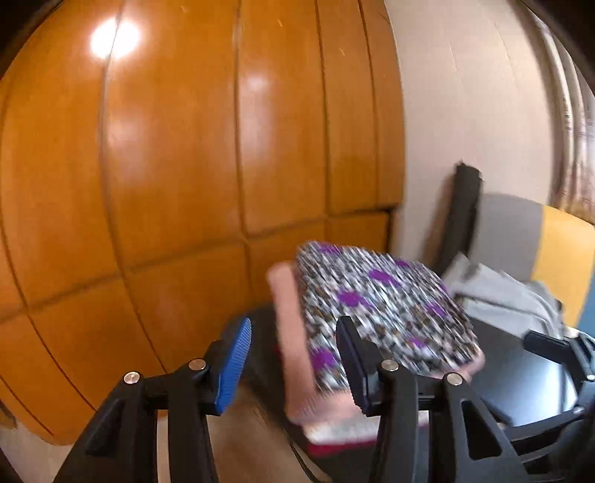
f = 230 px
what depth is the spot at column 436, row 190 at
102.9cm
Say whether the spot at column 446, row 165 is located less than 200cm from the camera that shot this.
yes
closer one? the spot at column 476, row 194 / the spot at column 427, row 221
the spot at column 476, row 194
Give the depth of the spot at column 473, row 200 relative to the camera.
83.3cm
